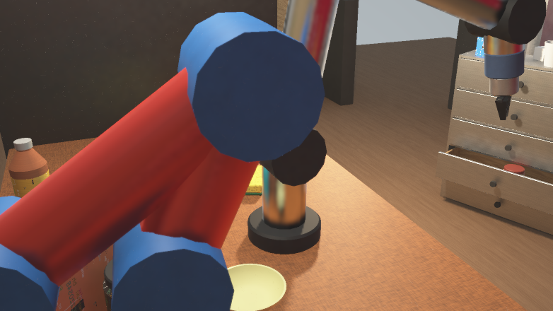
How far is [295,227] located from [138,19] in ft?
2.489

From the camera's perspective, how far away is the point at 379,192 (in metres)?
2.511

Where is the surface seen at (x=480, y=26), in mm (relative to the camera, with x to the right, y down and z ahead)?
(391, -247, 969)

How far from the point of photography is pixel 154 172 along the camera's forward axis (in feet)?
1.381

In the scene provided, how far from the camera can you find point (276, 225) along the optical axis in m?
0.869

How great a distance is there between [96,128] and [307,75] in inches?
43.12

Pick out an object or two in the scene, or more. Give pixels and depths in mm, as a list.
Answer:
- bowl (255, 289): 768 mm

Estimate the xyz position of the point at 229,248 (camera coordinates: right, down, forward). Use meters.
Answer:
(-0.082, 0.162, 0.879)

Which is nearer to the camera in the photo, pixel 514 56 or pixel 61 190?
pixel 61 190

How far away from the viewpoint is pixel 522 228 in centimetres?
218.7

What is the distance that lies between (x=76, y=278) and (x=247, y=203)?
0.437 m

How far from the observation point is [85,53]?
129.6cm

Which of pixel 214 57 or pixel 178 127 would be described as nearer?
pixel 214 57

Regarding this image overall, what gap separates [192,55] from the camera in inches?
16.81

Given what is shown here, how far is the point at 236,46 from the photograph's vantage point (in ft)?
1.256

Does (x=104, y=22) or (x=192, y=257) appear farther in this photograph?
(x=104, y=22)

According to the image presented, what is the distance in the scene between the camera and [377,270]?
32.16 inches

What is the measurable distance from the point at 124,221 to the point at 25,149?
1.940 ft
